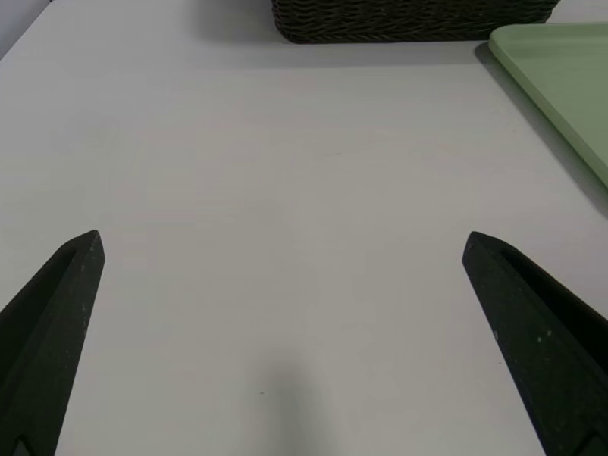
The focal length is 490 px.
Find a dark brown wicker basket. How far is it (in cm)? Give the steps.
Pixel: (326, 12)
Edges: (274, 13), (550, 13)
Apparent size = 550 - 274 = 276 px
True size ≈ 23.8 cm
Distance from the camera = focal length × true size / apparent size = 490 × 23.8 / 276 = 42.3 cm
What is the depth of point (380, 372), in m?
0.199
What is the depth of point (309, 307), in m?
0.224
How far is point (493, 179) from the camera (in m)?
0.288
